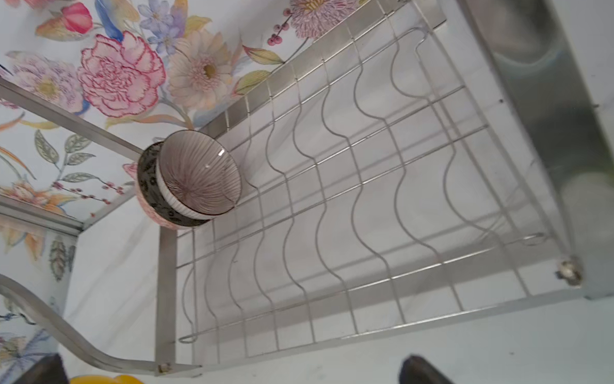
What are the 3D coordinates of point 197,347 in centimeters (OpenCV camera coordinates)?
(-13.8, 18.2, 42.0)

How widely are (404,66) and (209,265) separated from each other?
0.324m

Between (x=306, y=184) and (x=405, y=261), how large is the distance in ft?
0.438

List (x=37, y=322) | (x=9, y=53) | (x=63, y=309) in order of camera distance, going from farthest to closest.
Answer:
(x=63, y=309) → (x=9, y=53) → (x=37, y=322)

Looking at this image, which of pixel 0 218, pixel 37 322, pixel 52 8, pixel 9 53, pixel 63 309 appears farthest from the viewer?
pixel 63 309

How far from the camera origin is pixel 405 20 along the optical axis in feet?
1.270

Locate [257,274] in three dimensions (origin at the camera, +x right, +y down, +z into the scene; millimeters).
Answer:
(-61, 90, 409)

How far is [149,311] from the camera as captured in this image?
497 millimetres

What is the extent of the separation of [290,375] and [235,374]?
0.074 metres

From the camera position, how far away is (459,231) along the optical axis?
0.317 m

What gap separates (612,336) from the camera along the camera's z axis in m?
0.260

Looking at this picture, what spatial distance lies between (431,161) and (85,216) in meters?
0.751

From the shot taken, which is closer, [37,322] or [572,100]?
[572,100]

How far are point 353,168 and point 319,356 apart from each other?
178 mm

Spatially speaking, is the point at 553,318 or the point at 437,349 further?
the point at 437,349

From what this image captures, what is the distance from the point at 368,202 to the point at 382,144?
58mm

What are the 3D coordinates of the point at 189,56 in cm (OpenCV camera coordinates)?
(-17.0, -18.4, 47.1)

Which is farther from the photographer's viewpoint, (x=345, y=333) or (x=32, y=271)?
(x=32, y=271)

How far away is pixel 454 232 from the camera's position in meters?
0.318

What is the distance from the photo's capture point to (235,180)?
1.433 feet

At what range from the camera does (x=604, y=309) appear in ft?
0.873

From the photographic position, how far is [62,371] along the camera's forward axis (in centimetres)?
8.4

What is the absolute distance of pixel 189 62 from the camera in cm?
48.1
